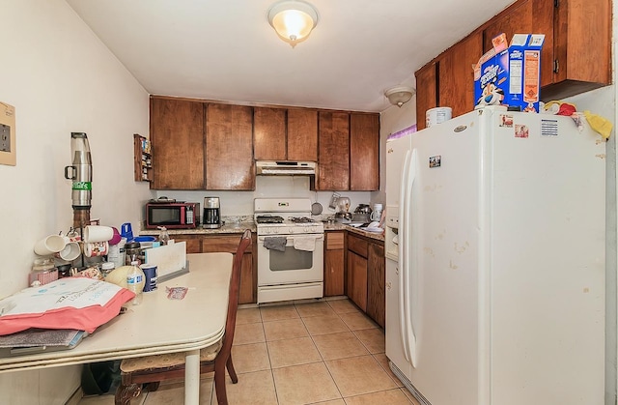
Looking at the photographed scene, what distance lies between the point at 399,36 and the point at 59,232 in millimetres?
2435

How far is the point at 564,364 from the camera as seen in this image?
1323 millimetres

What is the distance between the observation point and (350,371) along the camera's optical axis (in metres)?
2.05

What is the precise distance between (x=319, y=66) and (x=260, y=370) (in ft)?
8.11

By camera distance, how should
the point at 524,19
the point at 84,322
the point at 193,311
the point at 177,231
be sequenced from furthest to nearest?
the point at 177,231 → the point at 524,19 → the point at 193,311 → the point at 84,322

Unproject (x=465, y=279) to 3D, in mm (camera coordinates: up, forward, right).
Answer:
(-359, 1310, 729)

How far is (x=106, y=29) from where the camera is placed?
1906 mm

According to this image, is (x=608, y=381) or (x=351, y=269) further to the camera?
(x=351, y=269)

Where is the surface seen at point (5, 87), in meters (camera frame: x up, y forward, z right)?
(0.49, 1.21, -1.30)

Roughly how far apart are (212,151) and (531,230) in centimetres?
307

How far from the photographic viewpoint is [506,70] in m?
1.32

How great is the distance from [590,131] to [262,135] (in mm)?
2897

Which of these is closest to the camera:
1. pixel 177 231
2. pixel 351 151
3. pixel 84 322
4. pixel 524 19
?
pixel 84 322

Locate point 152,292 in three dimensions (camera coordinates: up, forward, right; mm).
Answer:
(-417, 1309, -728)

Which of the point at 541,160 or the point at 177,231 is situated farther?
the point at 177,231

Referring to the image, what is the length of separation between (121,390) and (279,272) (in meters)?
1.92

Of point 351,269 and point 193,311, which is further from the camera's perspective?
point 351,269

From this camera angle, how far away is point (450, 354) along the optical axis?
55.1 inches

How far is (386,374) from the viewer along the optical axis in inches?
79.2

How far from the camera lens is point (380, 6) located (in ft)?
5.41

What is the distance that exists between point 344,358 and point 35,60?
8.66ft

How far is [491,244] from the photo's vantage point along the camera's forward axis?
1236mm

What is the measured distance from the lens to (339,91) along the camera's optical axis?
304 cm
